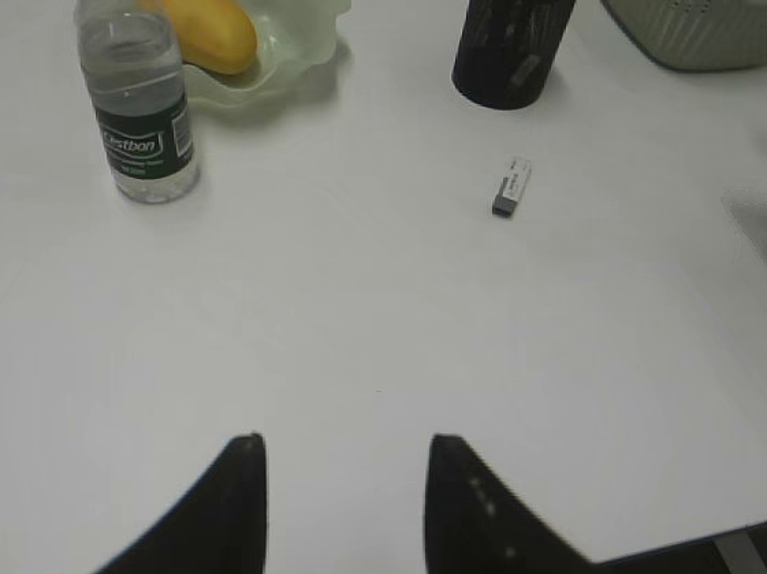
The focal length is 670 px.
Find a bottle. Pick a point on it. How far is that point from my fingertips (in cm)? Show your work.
Where the fingertips would meet: at (349, 488), depth ≈ 12.0 cm
Bottle: at (127, 41), depth ≈ 38.8 cm
Ahead = object depth - fingertip depth = 38.8 - 12.0 = 26.8 cm
Right of the fingertips ≈ -12.2 cm
Down from the fingertips ≈ -18.4 cm
Total distance = sqrt(ahead^2 + right^2 + down^2) = sqrt(26.8^2 + (-12.2)^2 + (-18.4)^2) = 34.7 cm
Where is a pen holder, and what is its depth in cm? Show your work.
Location: (510, 40)
Edge pixels: (462, 36), (552, 59)
Span in the image = sqrt((552 - 462)^2 + (59 - 36)^2) = 93 px
Real span ≈ 7.6 cm
Depth = focal length * real span / span in the image = 670 * 7.6 / 93 = 54.8 cm
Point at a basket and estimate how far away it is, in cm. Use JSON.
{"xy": [687, 34], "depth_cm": 61.2}
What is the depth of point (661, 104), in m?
0.620
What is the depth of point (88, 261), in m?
0.449
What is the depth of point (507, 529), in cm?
8.6
